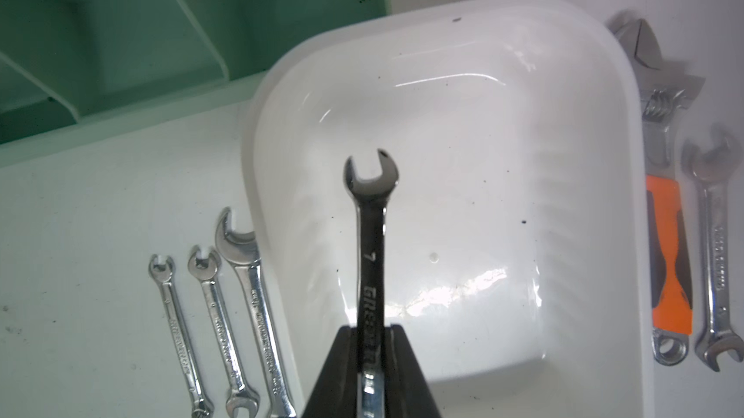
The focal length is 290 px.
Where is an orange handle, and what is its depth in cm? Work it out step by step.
Position in the image: (669, 246)
Edges: (666, 178), (673, 332)
Span in the image = √((673 - 666)² + (332 - 178)²) = 154 px
Real span ≈ 9.4 cm
Depth = focal length × real span / span in the image = 290 × 9.4 / 154 = 17.7 cm
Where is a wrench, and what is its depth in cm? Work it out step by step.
Position in the image: (243, 396)
Edges: (203, 258), (243, 407)
Span in the image = √((243 - 203)² + (407 - 258)²) = 154 px
Real span ≈ 10.7 cm
Depth = focal length × real span / span in the image = 290 × 10.7 / 154 = 20.1 cm
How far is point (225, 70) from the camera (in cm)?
13.8
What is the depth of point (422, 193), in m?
0.185
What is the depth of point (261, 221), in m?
0.124
